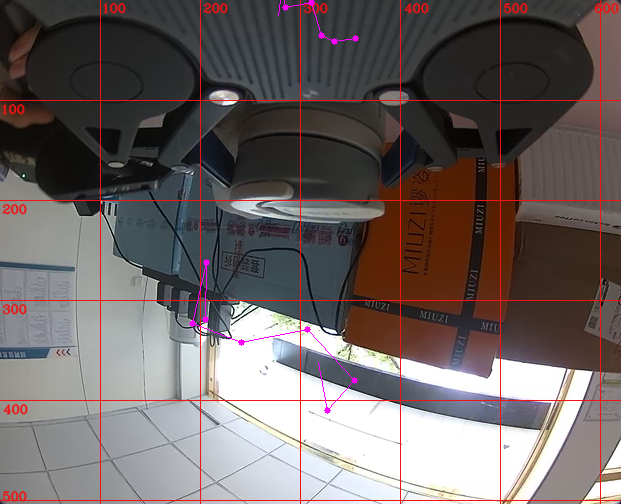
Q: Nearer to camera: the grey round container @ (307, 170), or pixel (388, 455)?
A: the grey round container @ (307, 170)
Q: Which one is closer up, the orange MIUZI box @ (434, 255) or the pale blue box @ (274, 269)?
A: the orange MIUZI box
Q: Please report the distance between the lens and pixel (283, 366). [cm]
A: 385 centimetres
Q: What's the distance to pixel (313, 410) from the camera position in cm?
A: 295 centimetres
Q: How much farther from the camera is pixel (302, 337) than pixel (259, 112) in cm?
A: 369 centimetres
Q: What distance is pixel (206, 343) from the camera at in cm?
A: 293 centimetres
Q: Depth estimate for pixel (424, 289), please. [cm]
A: 32 centimetres
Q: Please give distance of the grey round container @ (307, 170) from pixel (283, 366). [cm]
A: 411 centimetres
